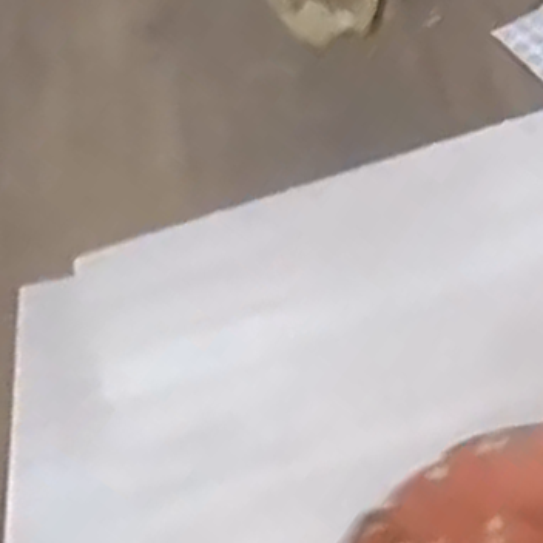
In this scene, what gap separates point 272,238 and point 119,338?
6.3cm

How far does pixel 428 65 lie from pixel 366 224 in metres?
0.26

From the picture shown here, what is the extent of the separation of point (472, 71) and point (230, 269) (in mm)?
279

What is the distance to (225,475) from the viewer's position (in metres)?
0.37

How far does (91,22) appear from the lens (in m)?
0.71

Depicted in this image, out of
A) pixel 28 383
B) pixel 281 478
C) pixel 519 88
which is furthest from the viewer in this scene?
pixel 519 88

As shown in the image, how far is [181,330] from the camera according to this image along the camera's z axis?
0.40m

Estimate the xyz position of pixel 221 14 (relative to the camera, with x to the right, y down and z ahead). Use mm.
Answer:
(-31, -155, 699)

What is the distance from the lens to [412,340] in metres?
0.39

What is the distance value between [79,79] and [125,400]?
329 mm

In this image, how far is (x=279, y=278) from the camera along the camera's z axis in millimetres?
410

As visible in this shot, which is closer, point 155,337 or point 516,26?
point 155,337

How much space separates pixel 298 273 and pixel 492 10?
32.3 cm

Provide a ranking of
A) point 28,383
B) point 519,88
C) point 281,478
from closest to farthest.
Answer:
point 281,478 < point 28,383 < point 519,88

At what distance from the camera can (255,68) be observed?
2.176 feet

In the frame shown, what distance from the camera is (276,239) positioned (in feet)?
1.38

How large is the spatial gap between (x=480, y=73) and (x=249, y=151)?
0.454ft

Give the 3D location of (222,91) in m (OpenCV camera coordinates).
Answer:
(-0.027, -0.101, 0.654)

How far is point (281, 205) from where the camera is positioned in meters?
0.43

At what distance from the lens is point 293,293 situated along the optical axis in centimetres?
40.5

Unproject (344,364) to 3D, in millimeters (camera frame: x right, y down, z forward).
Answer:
(25, 31, 390)

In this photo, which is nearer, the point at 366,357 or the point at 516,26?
the point at 366,357

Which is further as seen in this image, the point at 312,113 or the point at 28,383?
the point at 312,113
